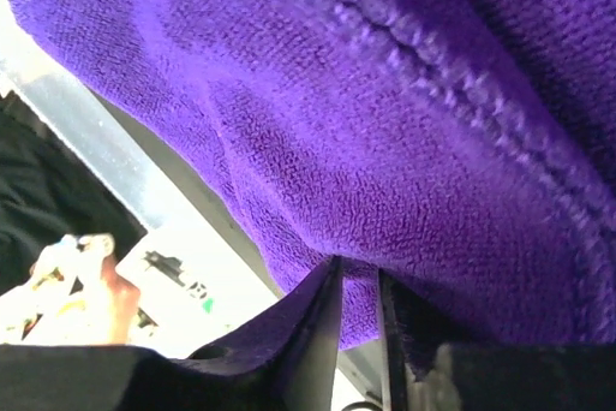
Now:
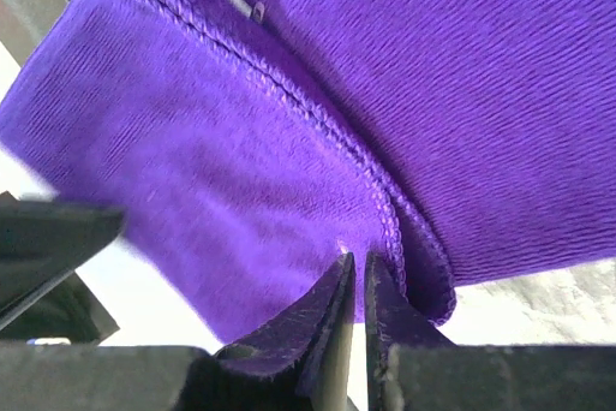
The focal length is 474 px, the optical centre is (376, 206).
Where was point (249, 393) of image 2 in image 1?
on the gripper
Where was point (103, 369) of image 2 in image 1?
on the gripper
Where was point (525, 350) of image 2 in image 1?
on the gripper
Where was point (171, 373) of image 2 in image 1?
on the gripper
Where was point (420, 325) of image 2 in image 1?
on the gripper
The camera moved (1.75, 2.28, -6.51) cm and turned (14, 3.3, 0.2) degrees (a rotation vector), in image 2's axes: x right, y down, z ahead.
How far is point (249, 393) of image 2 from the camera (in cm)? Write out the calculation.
Same point in image 1: it moves with the camera, so can't triangulate
Estimated depth ≈ 5.0 cm
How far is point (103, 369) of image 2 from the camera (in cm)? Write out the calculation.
Same point in image 1: it moves with the camera, so can't triangulate
Estimated depth ≈ 3.3 cm
